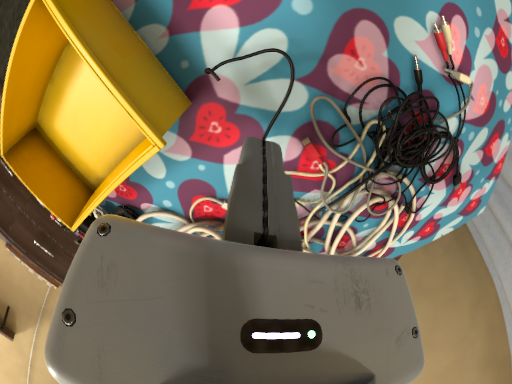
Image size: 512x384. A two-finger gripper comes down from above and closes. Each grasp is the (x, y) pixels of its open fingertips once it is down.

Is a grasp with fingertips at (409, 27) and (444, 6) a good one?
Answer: No

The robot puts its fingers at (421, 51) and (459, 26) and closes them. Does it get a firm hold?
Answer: Yes

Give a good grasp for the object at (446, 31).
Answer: [[436, 77], [459, 49]]

